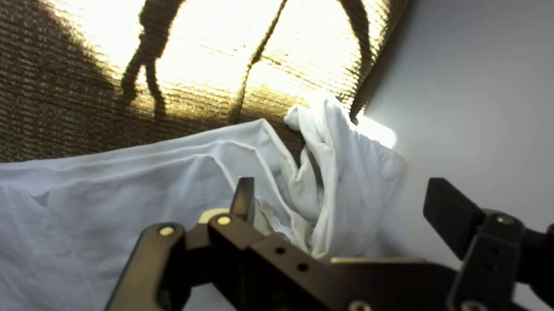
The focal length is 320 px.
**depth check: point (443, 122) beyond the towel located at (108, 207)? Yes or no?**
yes

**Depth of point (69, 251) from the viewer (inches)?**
Looks like 7.5 inches.

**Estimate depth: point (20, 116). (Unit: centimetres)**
Roughly 17.0 centimetres.

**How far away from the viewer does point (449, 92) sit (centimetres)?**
Estimated at 28.3 centimetres.

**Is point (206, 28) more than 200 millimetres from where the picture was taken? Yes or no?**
no

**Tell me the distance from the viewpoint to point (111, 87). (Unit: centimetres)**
Roughly 17.0 centimetres from the viewpoint.

